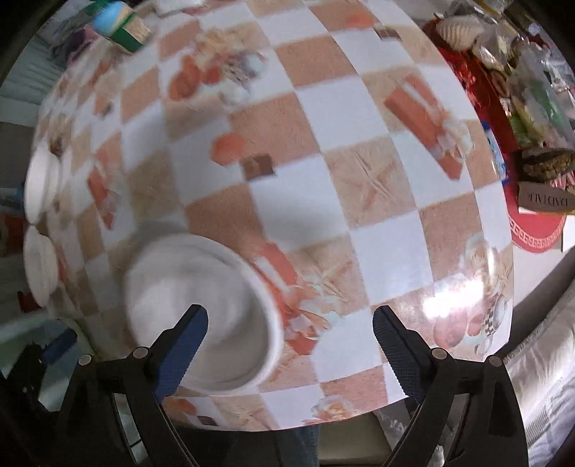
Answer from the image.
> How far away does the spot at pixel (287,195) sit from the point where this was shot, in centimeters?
19.8 cm
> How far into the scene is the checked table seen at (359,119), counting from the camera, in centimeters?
18.5 cm
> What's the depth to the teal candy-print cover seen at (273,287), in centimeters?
No teal candy-print cover in view, so I can't say.
